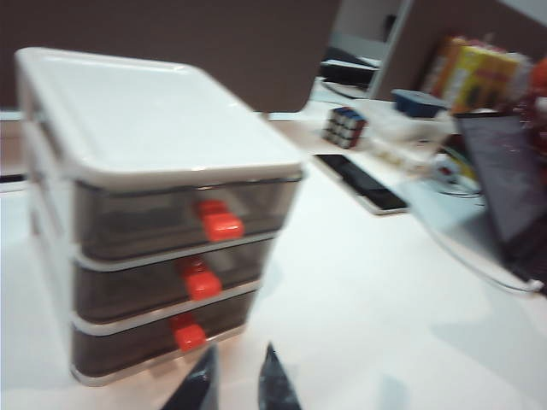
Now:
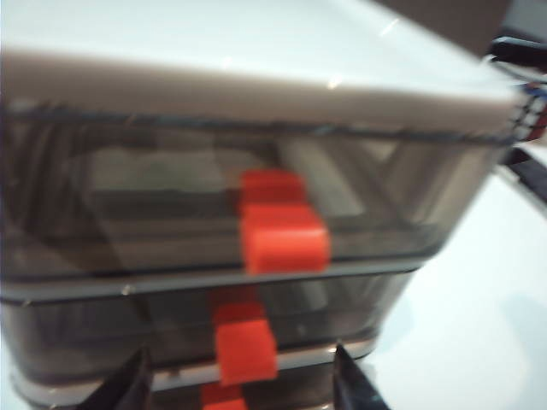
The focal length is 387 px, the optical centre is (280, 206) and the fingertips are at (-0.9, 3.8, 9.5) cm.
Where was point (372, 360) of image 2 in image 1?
[261, 295]
